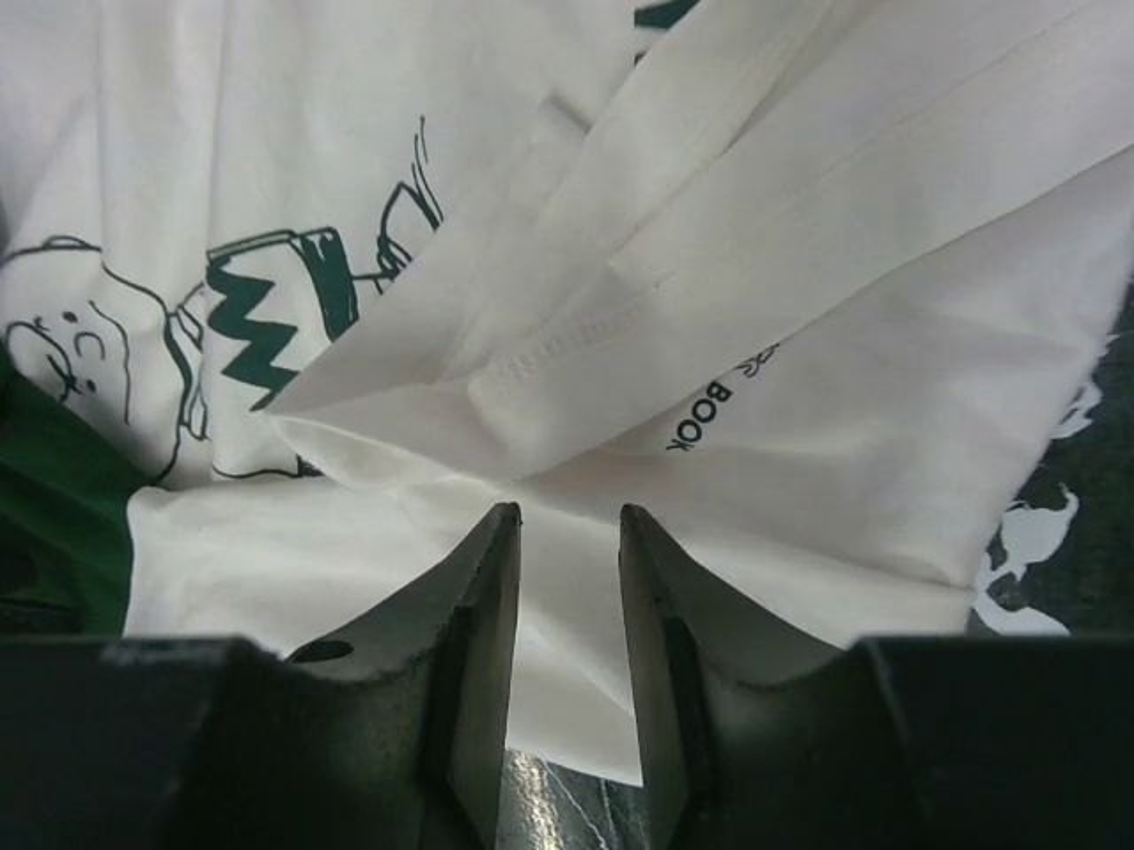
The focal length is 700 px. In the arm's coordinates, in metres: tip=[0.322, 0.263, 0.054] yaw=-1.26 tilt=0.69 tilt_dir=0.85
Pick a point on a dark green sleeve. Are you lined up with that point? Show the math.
Dark green sleeve: pixel (68, 486)
Where the gripper would land if lowered straight down: (598, 491)
Offset right in the picture ≈ -0.198 m
Offset up in the picture ≈ -0.024 m
Picture right, in the arm's axes = (cos(yaw), sin(yaw)) = (cos(-1.26), sin(-1.26)) = (0.306, -0.952)
Picture up, in the arm's axes = (-sin(yaw), cos(yaw)) = (0.952, 0.306)
Move = offset right × picture right + offset up × picture up = -0.198 × (0.306, -0.952) + (-0.024) × (0.952, 0.306) = (-0.083, 0.181) m
New position = tip + move = (0.322, 0.263) + (-0.083, 0.181) = (0.239, 0.444) m
Distance to move = √((-0.083)² + 0.181²) = 0.199 m
Lined up (within 0.02 m)? 0.199 ≥ 0.02, so no
